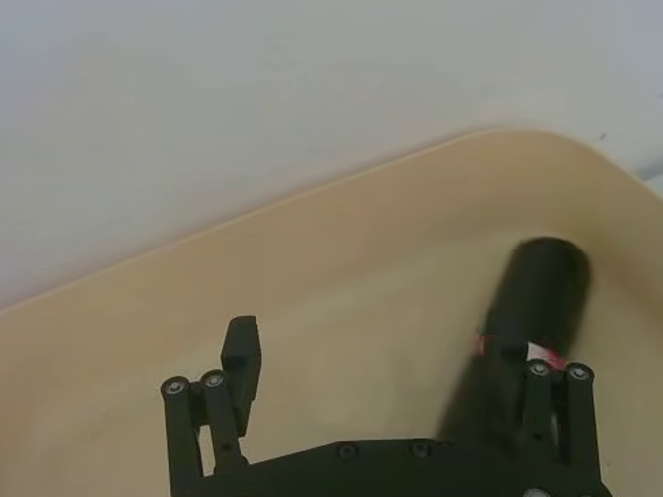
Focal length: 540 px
Q1. What is the distance between the camera and point (526,170)? [cm] Number only.
A1. 30

Q2. Which is at less depth: point (357,302) or point (31,155)?
A2. point (31,155)

Q3. At what distance from the camera does point (425,104) appear? [cm] Number only.
A3. 28

Q4. Point (624,440) closer than 10 centimetres to the lens? (yes/no)
A4. no

Q5. Is the gap between the camera and point (151,311) smaller than 20 centimetres? (yes/no)
A5. no

Q6. Guess how far point (66,66) is from the lens. [cm] Number only.
A6. 21

Q7. Measure point (526,170) to point (425,104), straight line. [cm] Number only.
A7. 7

